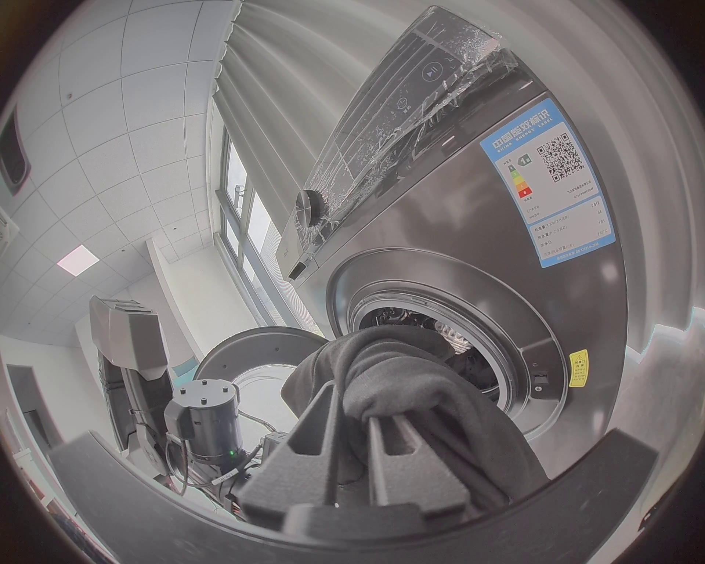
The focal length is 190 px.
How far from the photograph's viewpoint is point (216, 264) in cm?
331.9

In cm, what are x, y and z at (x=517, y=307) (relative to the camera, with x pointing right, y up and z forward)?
(15.4, -2.3, 14.4)

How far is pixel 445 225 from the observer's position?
15.9cm

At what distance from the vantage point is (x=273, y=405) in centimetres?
36.2

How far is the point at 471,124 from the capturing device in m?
0.101

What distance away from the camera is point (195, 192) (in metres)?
2.171

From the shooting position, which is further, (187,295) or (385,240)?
(187,295)

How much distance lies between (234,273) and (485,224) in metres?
3.999

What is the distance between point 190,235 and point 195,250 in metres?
0.538

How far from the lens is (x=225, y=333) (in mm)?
3040

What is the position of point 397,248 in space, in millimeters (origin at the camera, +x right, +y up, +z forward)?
(50, 39, 212)

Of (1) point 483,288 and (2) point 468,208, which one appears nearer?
(2) point 468,208

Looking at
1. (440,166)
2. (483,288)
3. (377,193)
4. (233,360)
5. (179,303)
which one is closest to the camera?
(440,166)

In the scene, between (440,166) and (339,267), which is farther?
(339,267)

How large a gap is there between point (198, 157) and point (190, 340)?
8.371 ft

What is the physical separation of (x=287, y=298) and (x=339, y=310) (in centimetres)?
234.2

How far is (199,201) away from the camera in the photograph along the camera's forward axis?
238.2 cm

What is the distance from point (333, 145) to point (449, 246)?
179 millimetres

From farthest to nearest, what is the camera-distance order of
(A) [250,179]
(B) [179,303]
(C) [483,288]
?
(B) [179,303]
(A) [250,179]
(C) [483,288]

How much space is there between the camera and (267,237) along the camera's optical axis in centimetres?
217.3

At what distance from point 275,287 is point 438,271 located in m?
2.745

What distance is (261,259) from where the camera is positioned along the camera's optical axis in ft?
8.519

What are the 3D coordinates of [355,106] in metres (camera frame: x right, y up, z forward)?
(0.002, 0.187, 0.157)
